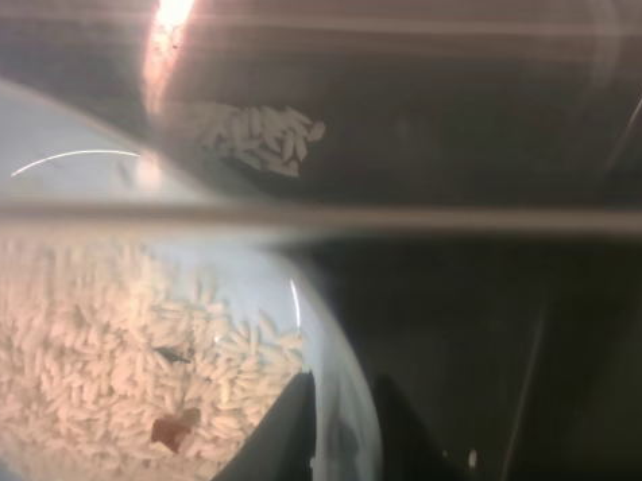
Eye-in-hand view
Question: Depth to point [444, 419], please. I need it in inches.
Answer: 4.4 inches

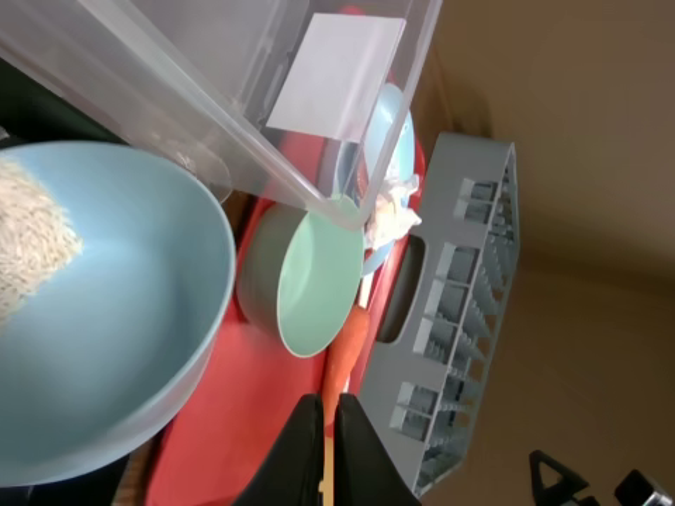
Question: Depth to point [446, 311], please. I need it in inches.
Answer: 22.8 inches

